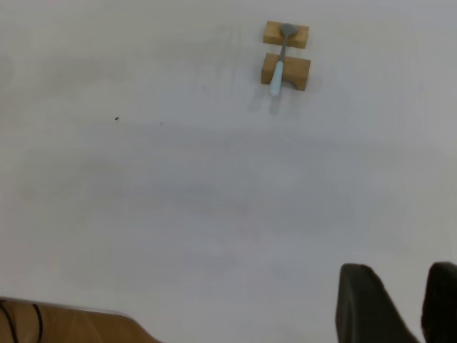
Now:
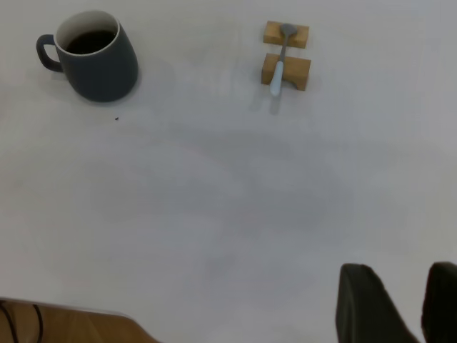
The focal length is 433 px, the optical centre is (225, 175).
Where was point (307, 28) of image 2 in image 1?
[307, 28]
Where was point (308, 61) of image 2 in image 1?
[308, 61]
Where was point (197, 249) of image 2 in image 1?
[197, 249]
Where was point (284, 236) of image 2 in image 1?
[284, 235]
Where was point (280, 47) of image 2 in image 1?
[280, 47]
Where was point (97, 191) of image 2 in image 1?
[97, 190]
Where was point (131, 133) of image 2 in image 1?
[131, 133]
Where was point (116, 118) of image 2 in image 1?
[116, 118]
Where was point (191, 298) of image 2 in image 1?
[191, 297]
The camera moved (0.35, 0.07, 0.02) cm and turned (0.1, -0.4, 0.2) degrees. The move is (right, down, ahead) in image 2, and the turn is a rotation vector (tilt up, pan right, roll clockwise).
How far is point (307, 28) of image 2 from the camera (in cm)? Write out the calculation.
Same point in image 1: (307, 28)
Lens distortion: small
With the camera's turn undone = (307, 28) rotated by (-0.1, 0.4, -0.2) degrees = (310, 28)
Disparity in x = 310 − 307 = 3 px, too small to triangulate
Estimated depth ≈ 60.7 cm
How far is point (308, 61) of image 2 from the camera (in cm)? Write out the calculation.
Same point in image 1: (308, 61)
Lens distortion: small
With the camera's turn undone = (308, 61) rotated by (-0.1, 0.4, -0.2) degrees = (311, 61)
Disparity in x = 311 − 308 = 3 px, too small to triangulate
Estimated depth ≈ 56.0 cm
